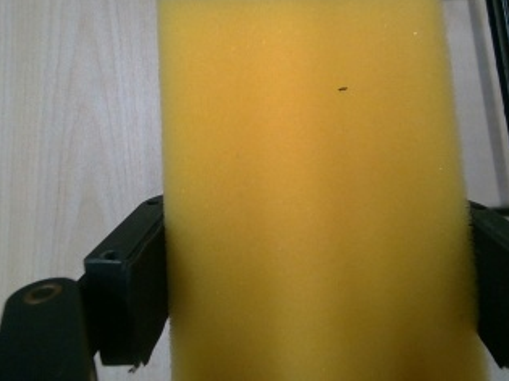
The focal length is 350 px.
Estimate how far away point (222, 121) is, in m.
0.069
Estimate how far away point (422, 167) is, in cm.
7.0
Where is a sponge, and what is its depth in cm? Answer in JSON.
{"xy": [312, 188], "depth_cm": 6.7}
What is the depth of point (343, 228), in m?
0.067
